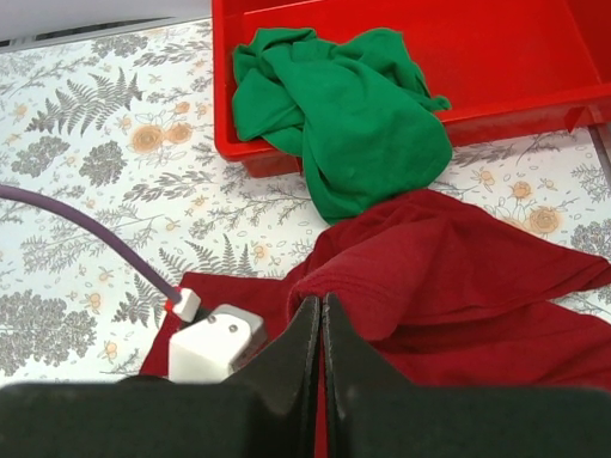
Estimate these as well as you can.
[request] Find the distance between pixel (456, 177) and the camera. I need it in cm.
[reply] 49.5
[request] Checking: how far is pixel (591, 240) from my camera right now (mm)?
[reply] 445
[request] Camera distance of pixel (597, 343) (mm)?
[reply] 377
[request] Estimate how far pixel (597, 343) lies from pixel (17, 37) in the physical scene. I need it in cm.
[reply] 82.8
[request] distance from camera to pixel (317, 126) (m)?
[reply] 0.413
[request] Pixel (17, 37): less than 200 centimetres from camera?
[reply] Yes
